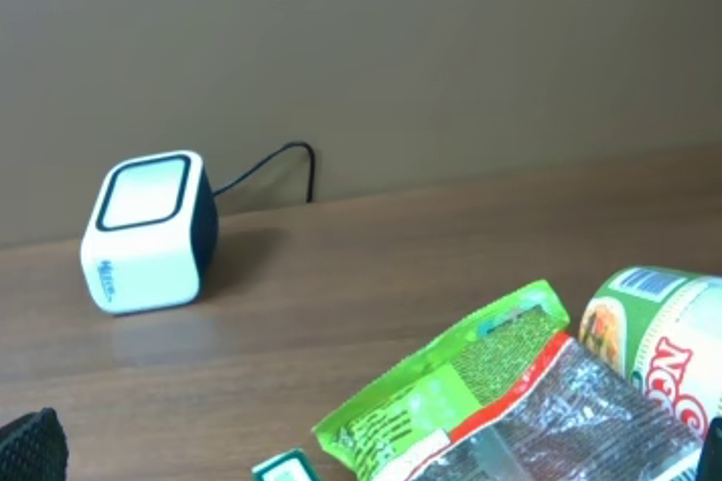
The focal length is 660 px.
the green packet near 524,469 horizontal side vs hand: right
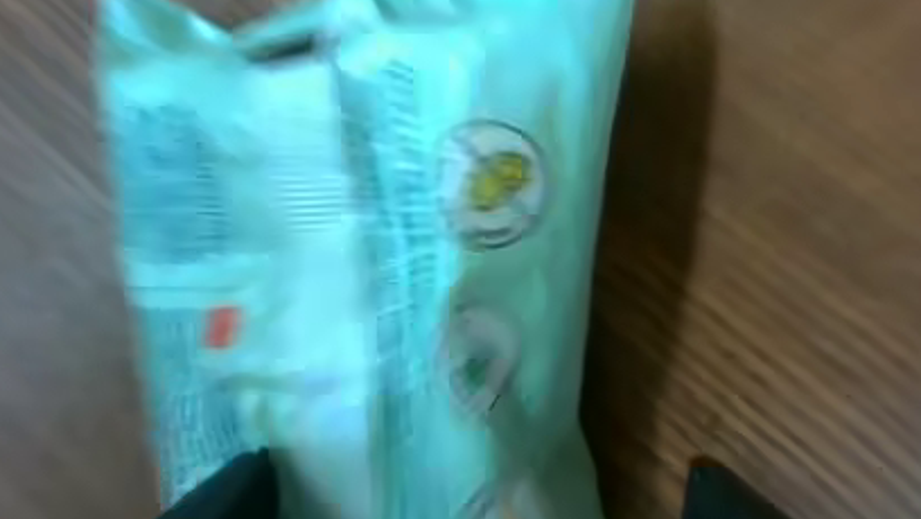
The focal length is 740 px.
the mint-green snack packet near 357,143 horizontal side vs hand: left
